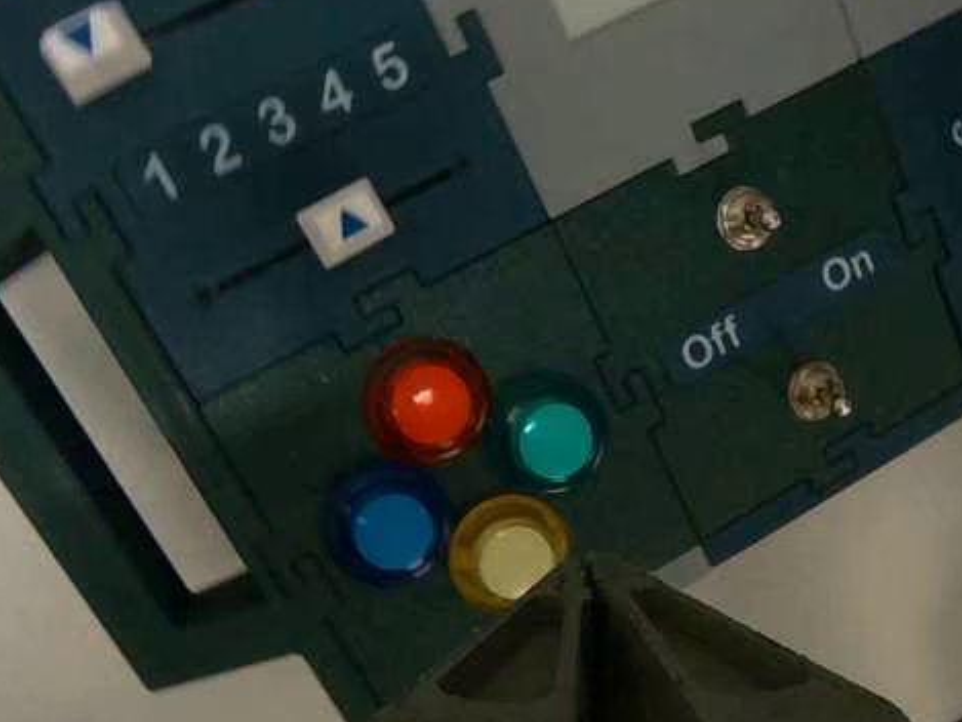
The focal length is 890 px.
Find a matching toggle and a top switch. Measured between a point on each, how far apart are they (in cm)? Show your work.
Matching toggle: pixel (821, 386), depth ≈ 25.2 cm
Top switch: pixel (747, 216), depth ≈ 23.8 cm
Offset across the image ≈ 5.1 cm
Depth offset = 25.2 − 23.8 = 1.4 cm
Distance = √(offset across the image² + depth offset²) = √(5.1² + 1.4²) = 5.3 cm
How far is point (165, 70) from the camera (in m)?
0.200
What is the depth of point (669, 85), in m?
0.230
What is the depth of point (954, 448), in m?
0.366
